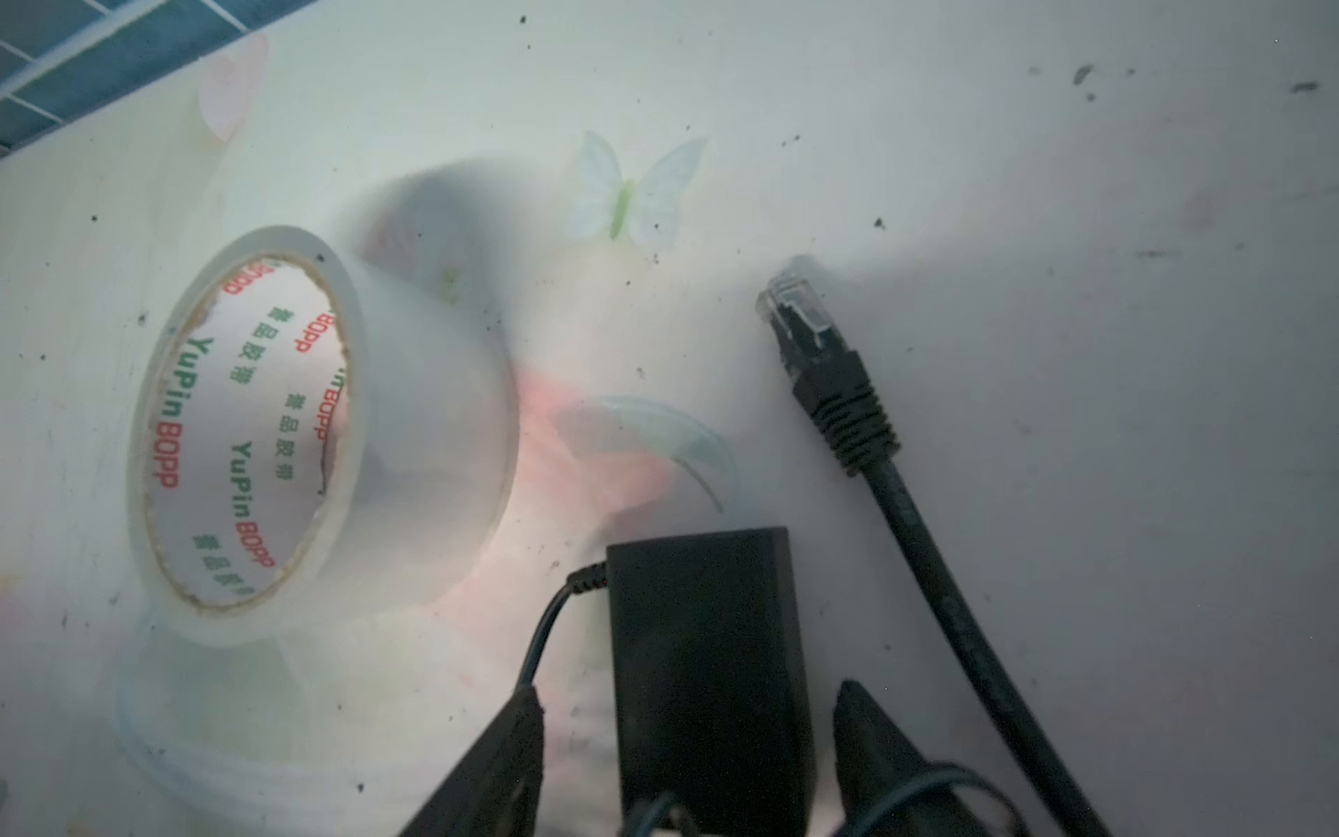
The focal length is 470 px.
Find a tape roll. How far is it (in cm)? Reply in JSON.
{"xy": [328, 425], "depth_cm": 16.4}
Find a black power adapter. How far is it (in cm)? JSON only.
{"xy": [708, 658], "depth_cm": 8.7}
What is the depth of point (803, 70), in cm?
12.1
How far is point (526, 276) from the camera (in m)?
0.144
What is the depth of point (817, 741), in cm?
10.1
